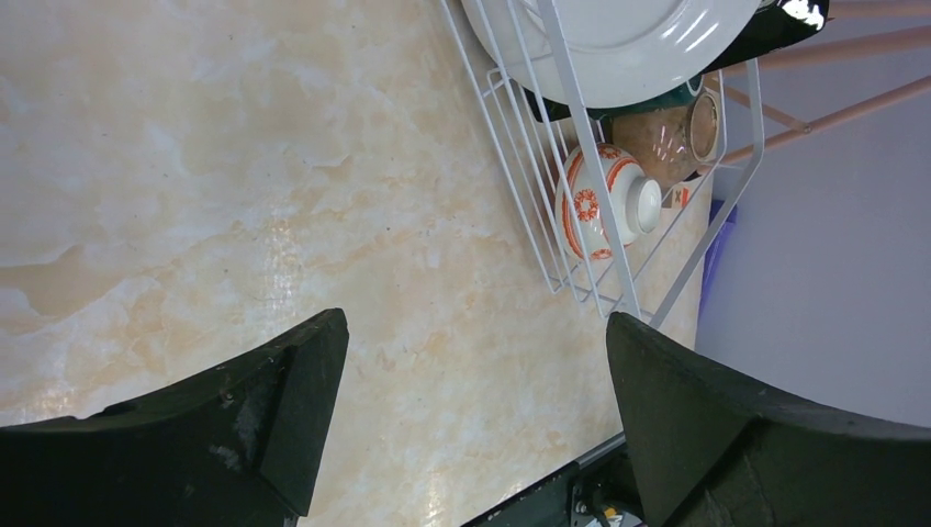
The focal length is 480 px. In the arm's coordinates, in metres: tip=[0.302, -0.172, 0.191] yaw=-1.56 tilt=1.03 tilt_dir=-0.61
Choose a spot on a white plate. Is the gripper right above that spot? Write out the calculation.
White plate: at (645, 43)
Going straight down, the gripper lands at: (261, 274)
Gap right in the image ≈ 0.203 m
Gap up in the image ≈ 0.148 m
Image right, in the arm's axes = (cos(yaw), sin(yaw)) = (cos(-1.56), sin(-1.56)) = (0.011, -1.000)
Image up, in the arm's axes = (-sin(yaw), cos(yaw)) = (1.000, 0.011)
Move = gap right × image right + gap up × image up = 0.203 × (0.011, -1.000) + 0.148 × (1.000, 0.011) = (0.150, -0.201) m
Goal = tip + move = (0.302, -0.172) + (0.150, -0.201) = (0.452, -0.373) m
Length of the move = √(0.150² + (-0.201)²) = 0.251 m
Lined up (within 0.02 m)? 0.251 ≥ 0.02, so no
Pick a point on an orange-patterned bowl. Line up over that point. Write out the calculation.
Orange-patterned bowl: at (635, 192)
Going straight down, the gripper lands at: (261, 274)
Gap right in the image ≈ 0.275 m
Gap up in the image ≈ 0.054 m
Image right, in the arm's axes = (cos(yaw), sin(yaw)) = (cos(-1.56), sin(-1.56)) = (0.011, -1.000)
Image up, in the arm's axes = (-sin(yaw), cos(yaw)) = (1.000, 0.011)
Move = gap right × image right + gap up × image up = 0.275 × (0.011, -1.000) + 0.054 × (1.000, 0.011) = (0.057, -0.274) m
Goal = tip + move = (0.302, -0.172) + (0.057, -0.274) = (0.359, -0.446) m
Length of the move = √(0.057² + (-0.274)²) = 0.280 m
Already lined up (within 0.02 m)? 0.280 ≥ 0.02, so no
